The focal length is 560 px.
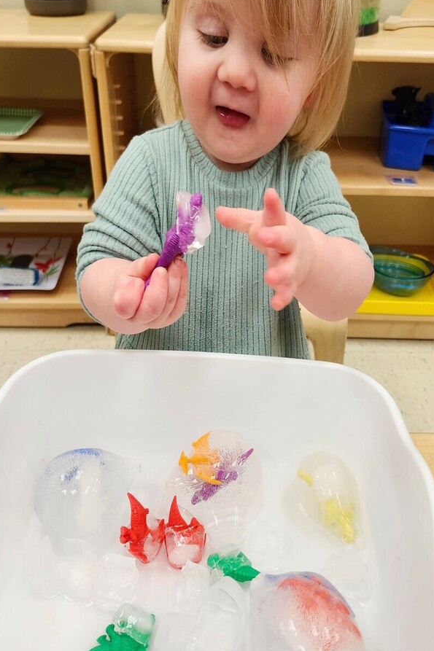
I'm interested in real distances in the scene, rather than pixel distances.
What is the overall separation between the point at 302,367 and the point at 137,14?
128cm

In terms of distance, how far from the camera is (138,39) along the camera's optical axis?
123 cm

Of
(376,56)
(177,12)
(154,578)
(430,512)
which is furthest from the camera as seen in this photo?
(376,56)

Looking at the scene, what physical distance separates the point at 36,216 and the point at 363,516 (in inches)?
47.6

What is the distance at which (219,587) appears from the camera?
48 centimetres

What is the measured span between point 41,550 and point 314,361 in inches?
12.4

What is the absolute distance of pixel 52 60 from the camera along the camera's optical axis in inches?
62.1

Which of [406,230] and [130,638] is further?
[406,230]

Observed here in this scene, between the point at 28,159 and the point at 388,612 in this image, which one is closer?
the point at 388,612

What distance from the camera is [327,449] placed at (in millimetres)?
590

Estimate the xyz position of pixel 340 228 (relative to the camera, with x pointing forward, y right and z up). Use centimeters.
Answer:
(65, 15, 11)

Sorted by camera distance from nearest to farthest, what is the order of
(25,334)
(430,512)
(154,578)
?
(430,512)
(154,578)
(25,334)

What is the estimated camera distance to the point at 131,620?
1.51 ft

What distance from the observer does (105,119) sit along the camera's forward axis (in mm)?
1331

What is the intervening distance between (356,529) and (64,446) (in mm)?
305

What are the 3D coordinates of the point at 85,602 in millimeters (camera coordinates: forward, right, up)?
(486, -111, -234)

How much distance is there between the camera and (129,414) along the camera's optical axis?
0.61m

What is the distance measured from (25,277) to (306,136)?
1.09 m

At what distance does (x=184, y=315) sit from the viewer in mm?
736

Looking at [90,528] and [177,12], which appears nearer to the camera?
[90,528]

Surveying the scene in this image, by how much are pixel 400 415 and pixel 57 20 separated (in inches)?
51.8

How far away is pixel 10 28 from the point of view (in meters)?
1.31

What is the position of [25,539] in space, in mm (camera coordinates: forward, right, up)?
(528, -175, -196)
